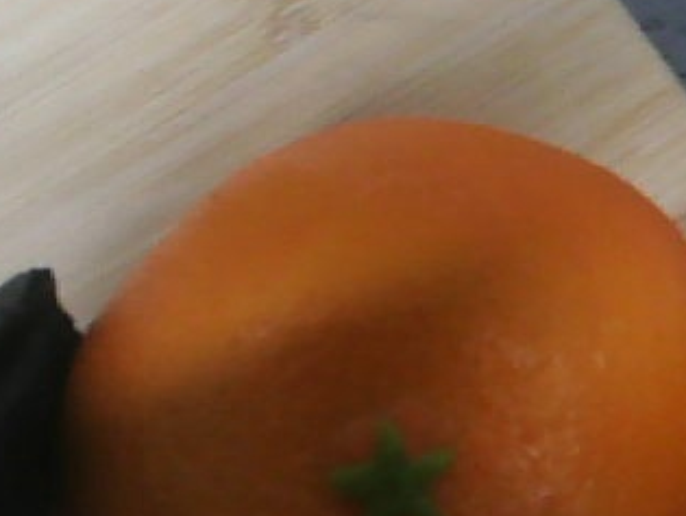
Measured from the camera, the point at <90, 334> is 111 millimeters away.
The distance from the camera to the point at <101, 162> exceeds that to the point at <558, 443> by 79 millimeters.
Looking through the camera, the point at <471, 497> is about 88 millimeters away.
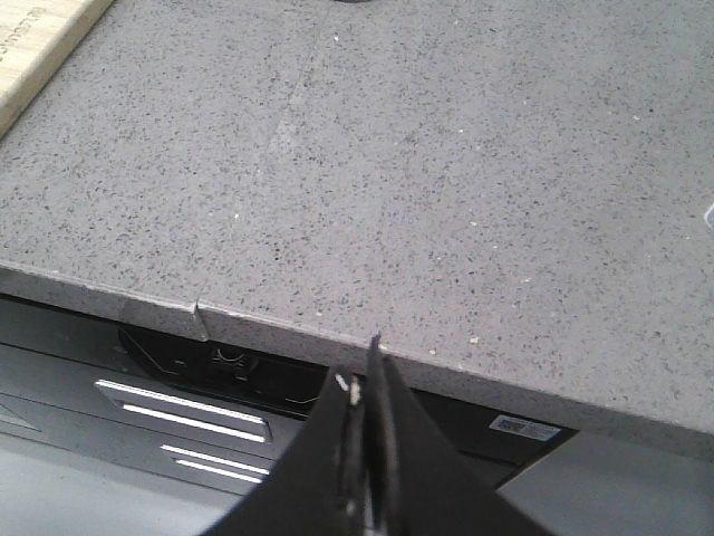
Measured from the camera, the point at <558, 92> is 378 millimeters away.
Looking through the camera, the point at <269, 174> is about 326 millimeters away.
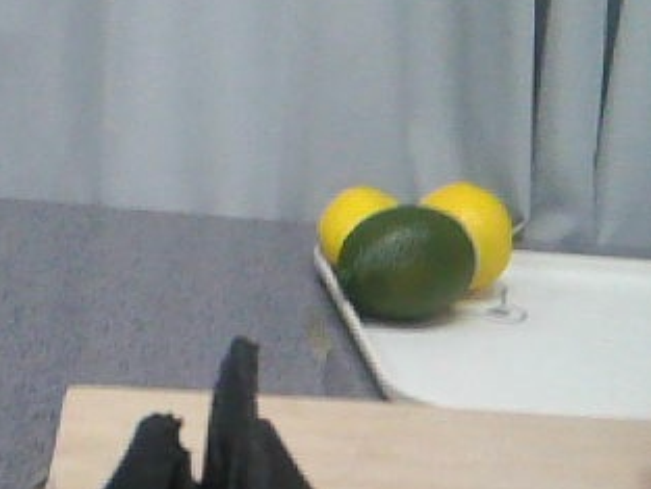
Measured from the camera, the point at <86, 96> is 760 millimeters away.
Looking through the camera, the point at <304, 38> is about 780 millimeters away.
